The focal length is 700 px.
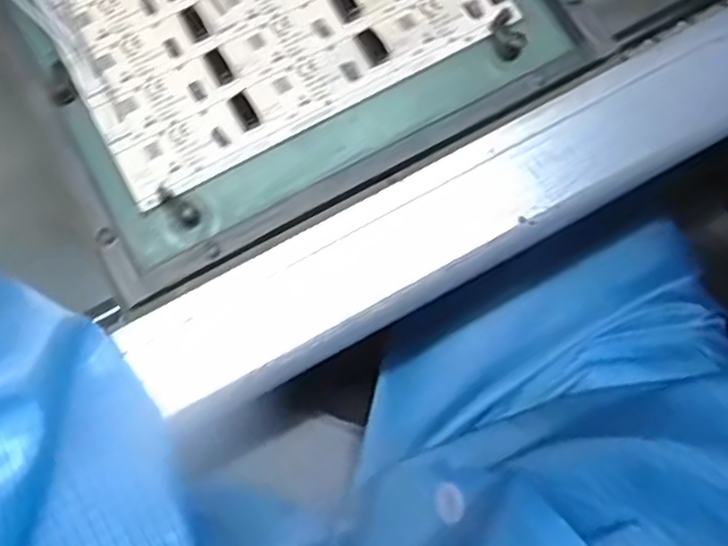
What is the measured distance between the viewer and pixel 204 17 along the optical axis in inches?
11.83

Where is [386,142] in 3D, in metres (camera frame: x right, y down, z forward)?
(0.008, -0.058, 0.310)

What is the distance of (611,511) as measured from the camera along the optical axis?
0.34m

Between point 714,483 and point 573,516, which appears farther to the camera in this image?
point 573,516

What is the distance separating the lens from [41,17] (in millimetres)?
283

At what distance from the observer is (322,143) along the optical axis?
1.006 feet

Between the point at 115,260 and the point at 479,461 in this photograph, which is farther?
the point at 479,461

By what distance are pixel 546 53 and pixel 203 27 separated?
0.15 metres

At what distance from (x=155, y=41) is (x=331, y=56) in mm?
81

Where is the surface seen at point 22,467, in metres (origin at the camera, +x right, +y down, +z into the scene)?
(-0.112, 0.064, 0.222)

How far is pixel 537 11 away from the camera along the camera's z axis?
333 millimetres

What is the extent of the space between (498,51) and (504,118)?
0.03 meters

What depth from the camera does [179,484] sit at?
27.0 centimetres

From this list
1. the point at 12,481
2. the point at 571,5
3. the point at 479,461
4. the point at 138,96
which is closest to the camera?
the point at 12,481

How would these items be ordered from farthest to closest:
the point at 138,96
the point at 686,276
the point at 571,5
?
the point at 686,276, the point at 571,5, the point at 138,96

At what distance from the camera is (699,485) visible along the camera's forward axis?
321 mm

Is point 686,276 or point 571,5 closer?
point 571,5

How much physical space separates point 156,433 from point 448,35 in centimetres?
21.4

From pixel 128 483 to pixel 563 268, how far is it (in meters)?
0.40

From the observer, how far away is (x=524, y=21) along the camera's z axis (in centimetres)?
33.5

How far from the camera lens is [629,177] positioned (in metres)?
0.32

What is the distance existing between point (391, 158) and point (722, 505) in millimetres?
176

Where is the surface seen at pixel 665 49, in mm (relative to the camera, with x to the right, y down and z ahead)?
(131, -103, 342)
